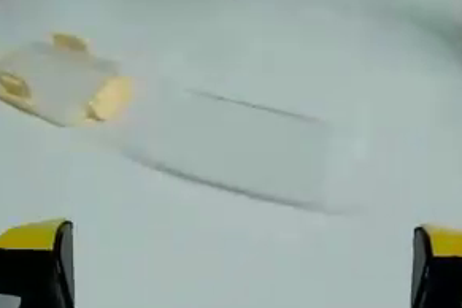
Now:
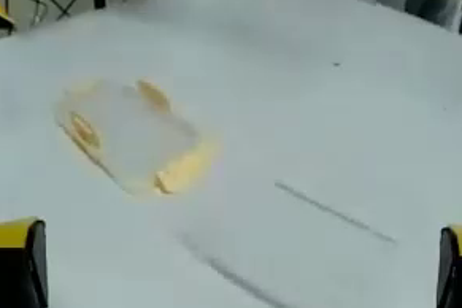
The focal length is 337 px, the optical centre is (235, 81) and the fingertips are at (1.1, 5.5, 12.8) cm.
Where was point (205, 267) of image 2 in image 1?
[153, 172]
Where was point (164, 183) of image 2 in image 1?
[96, 113]
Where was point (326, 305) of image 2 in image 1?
[276, 181]
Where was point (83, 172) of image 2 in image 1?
[17, 122]
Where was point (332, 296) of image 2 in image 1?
[279, 172]
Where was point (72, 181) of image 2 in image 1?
[10, 133]
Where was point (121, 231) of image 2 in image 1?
[66, 161]
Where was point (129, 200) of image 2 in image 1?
[65, 133]
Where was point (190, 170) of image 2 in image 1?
[118, 98]
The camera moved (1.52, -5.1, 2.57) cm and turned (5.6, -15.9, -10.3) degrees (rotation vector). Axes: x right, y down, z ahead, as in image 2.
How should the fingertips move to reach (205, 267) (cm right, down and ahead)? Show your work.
Match in image 1: (153, 172)
Lens distortion: too large to triangulate
Estimated depth ≈ 23.0 cm
Right of the camera ≈ -2.3 cm
Down from the camera ≈ 14.3 cm
From the fingertips = (right, down, depth) − fingertips = (-2.3, 14.3, 23.0) − (1.1, 5.5, 12.8) = (-3.4, 8.8, 10.2) cm
Between the fingers? no
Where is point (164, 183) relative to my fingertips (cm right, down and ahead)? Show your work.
Match in image 1: (96, 113)
Lens distortion: too large to triangulate
Estimated depth ≈ 29.3 cm
Right of the camera ≈ -6.5 cm
Down from the camera ≈ 9.3 cm
From the fingertips = (right, down, depth) − fingertips = (-6.5, 9.3, 29.3) − (1.1, 5.5, 12.8) = (-7.6, 3.8, 16.5) cm
Between the fingers? no
